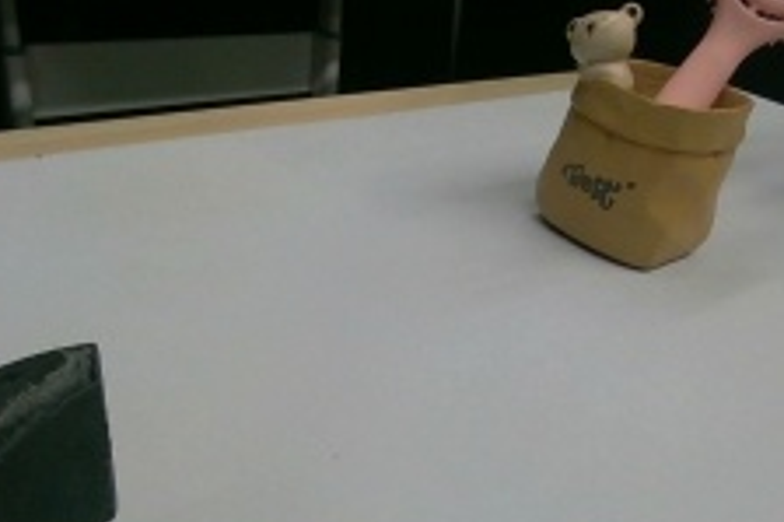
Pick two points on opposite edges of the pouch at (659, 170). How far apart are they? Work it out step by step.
True size ≈ 7.4 cm
Opposite edges: (562, 134), (716, 191)
Size in the image = √((716 - 562)² + (191 - 134)²) = 164 px
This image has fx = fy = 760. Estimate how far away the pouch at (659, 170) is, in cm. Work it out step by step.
Depth = focal length × true size / size in the image = 760 × 7.4 / 164 = 34.3 cm
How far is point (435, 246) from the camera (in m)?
0.35
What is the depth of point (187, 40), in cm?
176.4
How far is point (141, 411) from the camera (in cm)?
22.8
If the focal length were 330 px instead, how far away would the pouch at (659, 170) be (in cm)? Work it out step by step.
Depth = focal length × true size / size in the image = 330 × 7.4 / 164 = 14.9 cm
